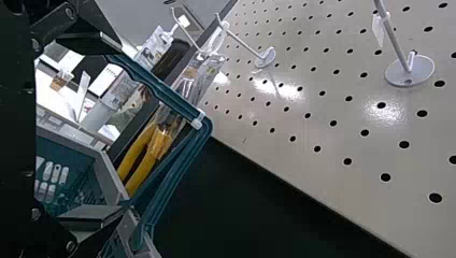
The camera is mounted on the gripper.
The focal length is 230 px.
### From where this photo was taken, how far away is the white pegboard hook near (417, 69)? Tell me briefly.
Looks like 19.4 centimeters.

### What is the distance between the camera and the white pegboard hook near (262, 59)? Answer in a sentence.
It's roughly 33.3 centimeters from the lens.

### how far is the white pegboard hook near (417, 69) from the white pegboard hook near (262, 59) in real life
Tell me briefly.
~18.4 centimeters

